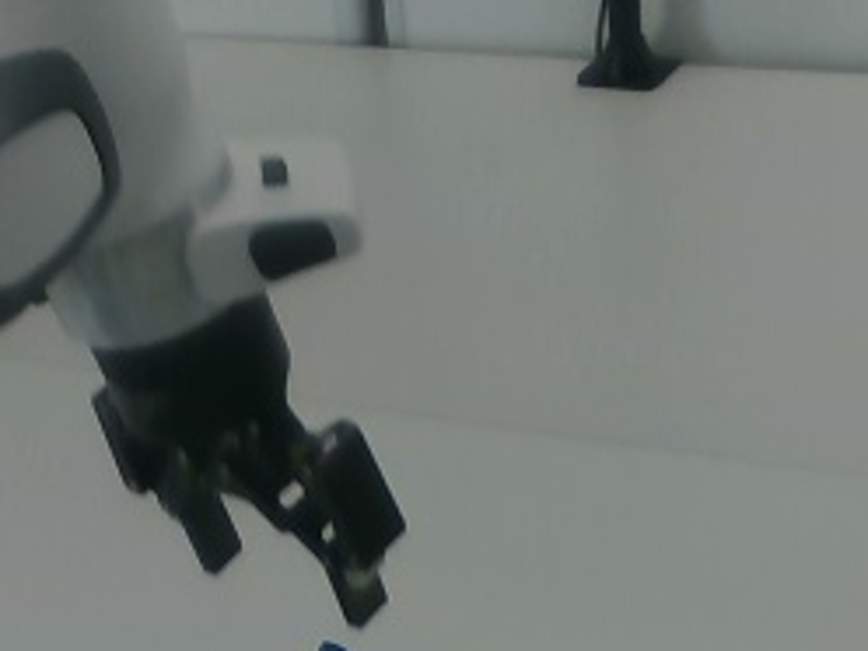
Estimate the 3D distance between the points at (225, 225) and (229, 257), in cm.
1.3
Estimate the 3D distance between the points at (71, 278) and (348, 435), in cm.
12.9
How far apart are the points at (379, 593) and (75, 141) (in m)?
0.266
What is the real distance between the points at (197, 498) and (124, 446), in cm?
4.3
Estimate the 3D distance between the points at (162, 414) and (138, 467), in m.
0.104
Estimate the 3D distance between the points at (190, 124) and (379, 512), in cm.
18.2
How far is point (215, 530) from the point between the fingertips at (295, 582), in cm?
4.7
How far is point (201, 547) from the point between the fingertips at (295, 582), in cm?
4.8
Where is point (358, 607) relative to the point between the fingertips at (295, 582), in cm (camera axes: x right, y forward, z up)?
2.8, -4.1, -0.9
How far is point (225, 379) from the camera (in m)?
0.840
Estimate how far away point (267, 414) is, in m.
0.858
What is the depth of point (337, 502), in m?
0.852
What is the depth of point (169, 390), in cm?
83.7
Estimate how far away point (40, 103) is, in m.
0.716
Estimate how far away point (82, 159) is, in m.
0.733
